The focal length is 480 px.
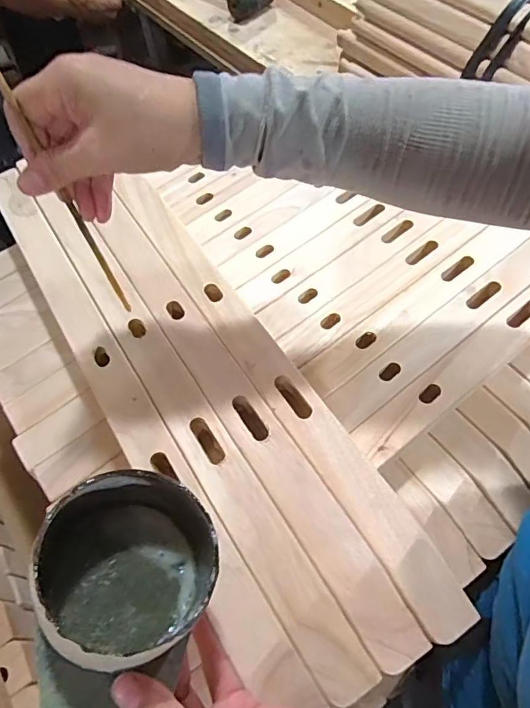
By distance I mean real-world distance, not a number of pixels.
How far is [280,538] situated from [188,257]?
244 mm

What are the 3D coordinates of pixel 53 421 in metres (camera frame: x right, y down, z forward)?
(-0.173, 0.055, 0.385)

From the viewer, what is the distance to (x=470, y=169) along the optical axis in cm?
27.6

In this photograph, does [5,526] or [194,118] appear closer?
[194,118]

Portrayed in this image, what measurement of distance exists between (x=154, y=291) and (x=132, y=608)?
24.6 centimetres

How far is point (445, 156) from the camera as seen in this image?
0.271m

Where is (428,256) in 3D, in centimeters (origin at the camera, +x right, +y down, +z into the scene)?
(15.1, -8.9, 44.6)

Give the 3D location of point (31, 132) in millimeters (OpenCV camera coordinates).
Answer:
(-127, -120, 262)

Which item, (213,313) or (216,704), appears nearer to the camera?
(216,704)

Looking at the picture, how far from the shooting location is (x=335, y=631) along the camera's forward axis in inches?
10.43

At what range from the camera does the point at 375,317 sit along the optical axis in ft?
1.366

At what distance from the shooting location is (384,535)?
0.937 feet

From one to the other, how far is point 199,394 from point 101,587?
5.71 inches

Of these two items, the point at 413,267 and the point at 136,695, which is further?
the point at 413,267

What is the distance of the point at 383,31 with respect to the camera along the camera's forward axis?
61.2 centimetres

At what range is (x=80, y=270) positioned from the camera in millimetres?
413

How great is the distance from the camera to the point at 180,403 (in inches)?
13.42

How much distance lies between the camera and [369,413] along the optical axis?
0.372m

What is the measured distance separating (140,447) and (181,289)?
140 millimetres

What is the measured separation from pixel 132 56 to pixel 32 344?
1.369 metres

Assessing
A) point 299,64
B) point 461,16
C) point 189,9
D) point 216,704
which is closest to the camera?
point 216,704

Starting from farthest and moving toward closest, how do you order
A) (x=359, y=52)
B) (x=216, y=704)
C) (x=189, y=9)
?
(x=189, y=9), (x=359, y=52), (x=216, y=704)

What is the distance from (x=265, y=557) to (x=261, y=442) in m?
0.074
